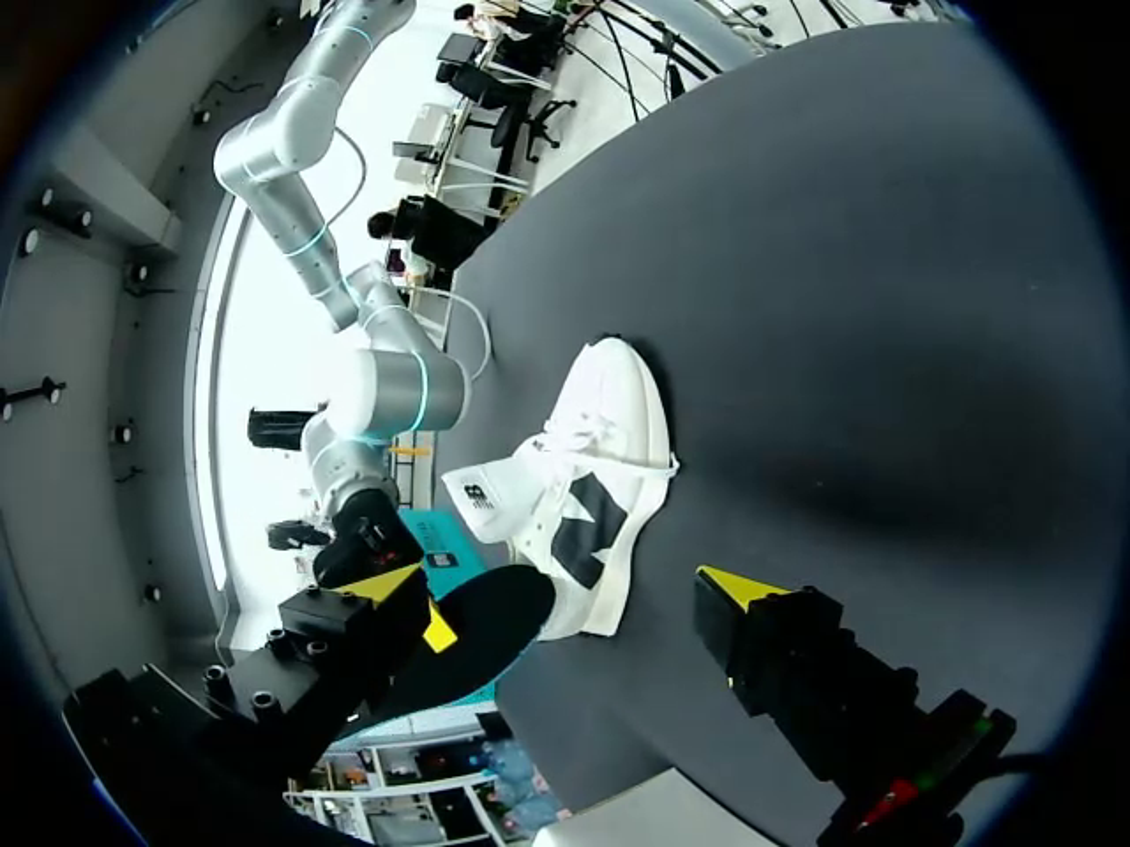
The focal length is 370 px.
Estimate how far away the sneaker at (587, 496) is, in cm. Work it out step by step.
True size ≈ 14.9 cm
Edges: (508, 546), (670, 445)
Apparent size = √((670 - 508)² + (546 - 445)²) = 191 px
Depth = focal length · true size / apparent size = 370 · 14.9 / 191 = 28.9 cm
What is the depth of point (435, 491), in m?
1.065
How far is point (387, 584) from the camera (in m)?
0.084
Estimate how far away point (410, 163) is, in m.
2.567
